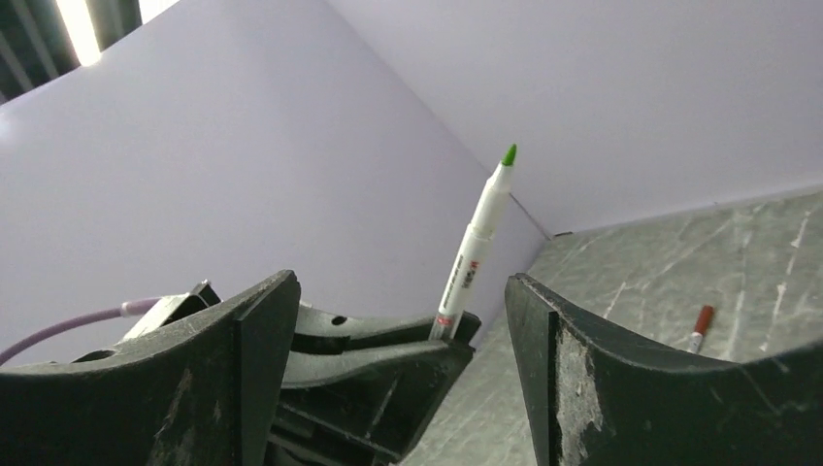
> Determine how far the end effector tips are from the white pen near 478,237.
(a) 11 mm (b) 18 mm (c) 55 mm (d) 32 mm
d
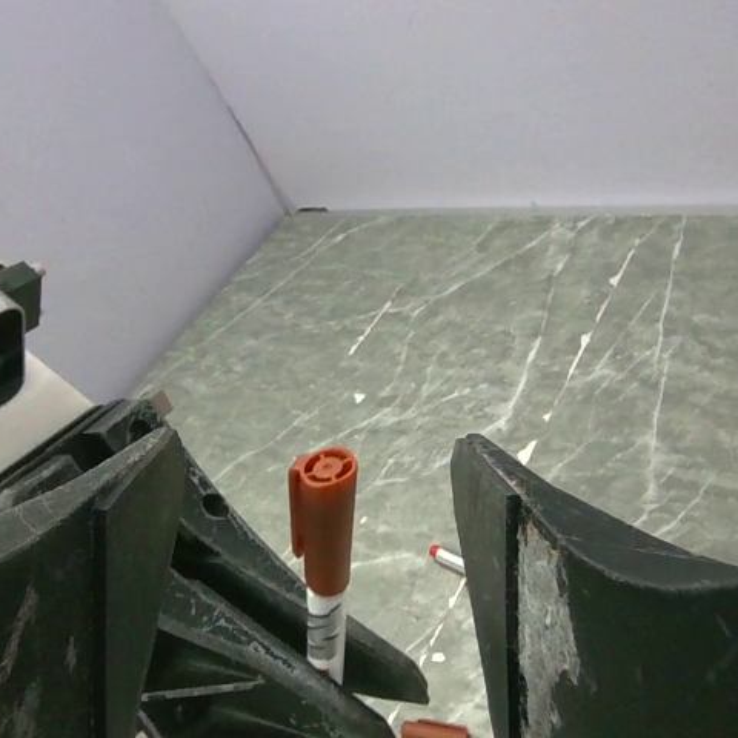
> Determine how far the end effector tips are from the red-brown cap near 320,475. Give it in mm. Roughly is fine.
11 mm.
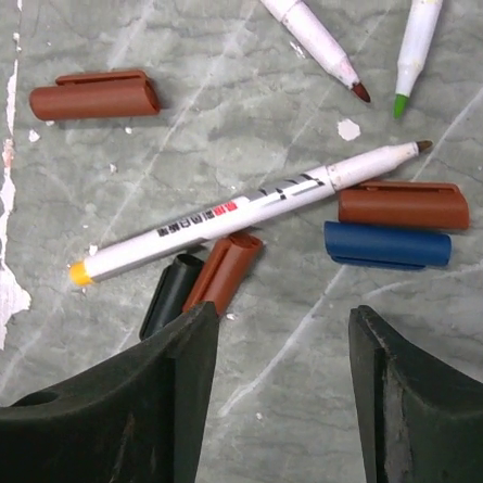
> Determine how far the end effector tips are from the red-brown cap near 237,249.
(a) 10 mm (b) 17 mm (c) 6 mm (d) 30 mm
d
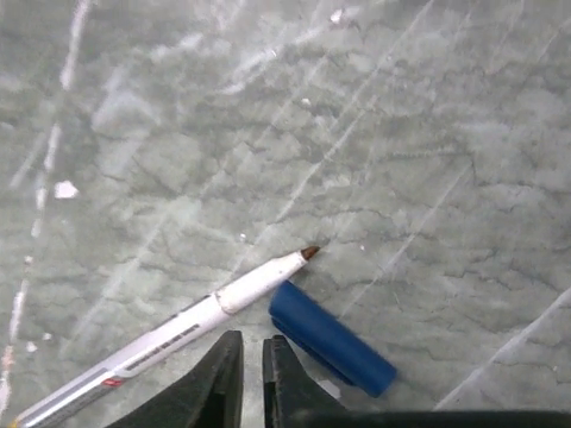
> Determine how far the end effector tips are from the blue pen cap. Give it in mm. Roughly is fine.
18 mm.
